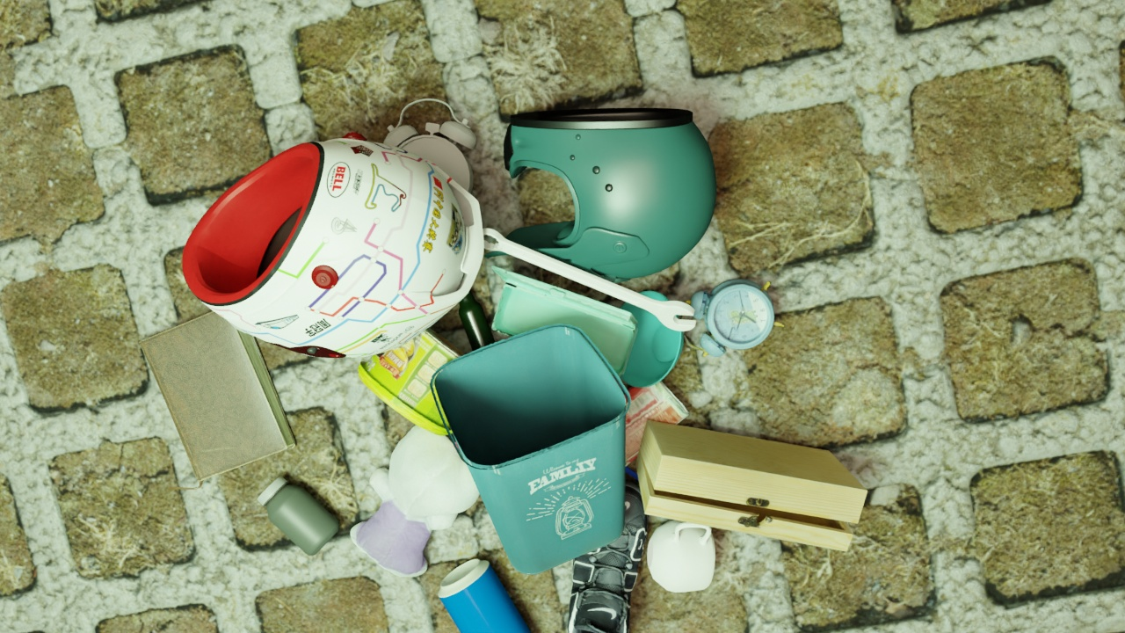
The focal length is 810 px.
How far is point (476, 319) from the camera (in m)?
1.04
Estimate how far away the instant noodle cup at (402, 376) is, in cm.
102.0
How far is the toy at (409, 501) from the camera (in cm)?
107.2
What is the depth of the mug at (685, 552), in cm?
103.3
